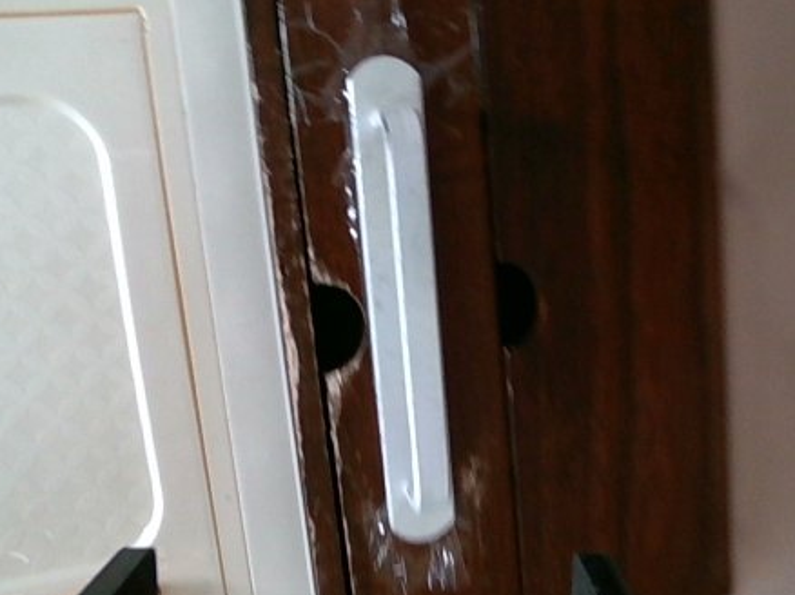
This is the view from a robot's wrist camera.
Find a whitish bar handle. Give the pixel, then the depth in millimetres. (402, 298), 300 mm
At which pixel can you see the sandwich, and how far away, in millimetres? I can't spot any sandwich.
